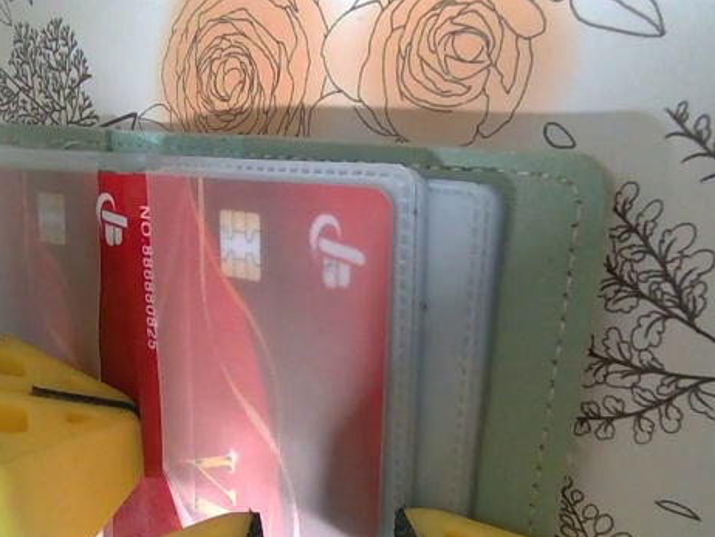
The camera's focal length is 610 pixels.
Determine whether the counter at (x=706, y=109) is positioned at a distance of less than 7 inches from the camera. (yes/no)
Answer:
Yes.
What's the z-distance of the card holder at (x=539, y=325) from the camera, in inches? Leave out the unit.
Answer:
3.2
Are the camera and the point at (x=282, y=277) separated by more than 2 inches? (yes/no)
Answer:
Yes.
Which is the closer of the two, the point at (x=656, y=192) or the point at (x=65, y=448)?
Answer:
point at (x=656, y=192)
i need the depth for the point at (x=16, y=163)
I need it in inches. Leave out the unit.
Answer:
5.1
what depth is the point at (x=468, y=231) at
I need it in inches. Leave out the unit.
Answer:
3.2
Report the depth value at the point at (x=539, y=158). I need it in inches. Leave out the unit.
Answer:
3.2
